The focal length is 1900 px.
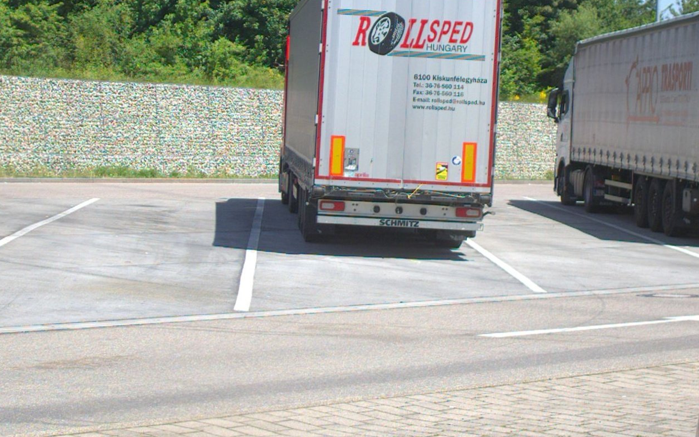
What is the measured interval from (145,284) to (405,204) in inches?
255

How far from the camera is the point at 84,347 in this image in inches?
592

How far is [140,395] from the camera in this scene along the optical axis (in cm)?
1190

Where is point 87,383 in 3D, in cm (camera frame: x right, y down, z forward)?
(-173, 109, 1256)

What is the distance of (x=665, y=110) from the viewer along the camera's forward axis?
3682 centimetres

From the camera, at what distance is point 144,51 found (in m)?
55.2

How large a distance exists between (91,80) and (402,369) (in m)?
38.5

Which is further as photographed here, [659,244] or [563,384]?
[659,244]

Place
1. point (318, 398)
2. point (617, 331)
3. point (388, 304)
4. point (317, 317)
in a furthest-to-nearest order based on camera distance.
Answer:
point (388, 304)
point (317, 317)
point (617, 331)
point (318, 398)

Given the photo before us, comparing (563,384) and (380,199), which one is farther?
(380,199)

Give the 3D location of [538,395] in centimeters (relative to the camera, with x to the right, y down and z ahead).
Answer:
(111, 103, 1126)

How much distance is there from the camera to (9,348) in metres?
15.0

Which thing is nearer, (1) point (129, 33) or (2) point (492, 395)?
(2) point (492, 395)

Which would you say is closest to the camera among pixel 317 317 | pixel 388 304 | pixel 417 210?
pixel 317 317

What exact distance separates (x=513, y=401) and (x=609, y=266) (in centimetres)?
1622

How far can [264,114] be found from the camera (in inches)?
2190

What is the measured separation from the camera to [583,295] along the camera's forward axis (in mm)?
22486

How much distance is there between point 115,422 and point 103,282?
10799mm

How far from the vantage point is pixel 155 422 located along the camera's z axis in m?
10.7

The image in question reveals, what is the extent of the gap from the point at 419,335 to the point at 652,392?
5156mm

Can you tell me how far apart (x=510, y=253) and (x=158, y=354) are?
1463 cm

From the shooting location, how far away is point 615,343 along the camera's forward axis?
1596cm

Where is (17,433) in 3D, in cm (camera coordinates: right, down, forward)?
(-176, 113, 1006)
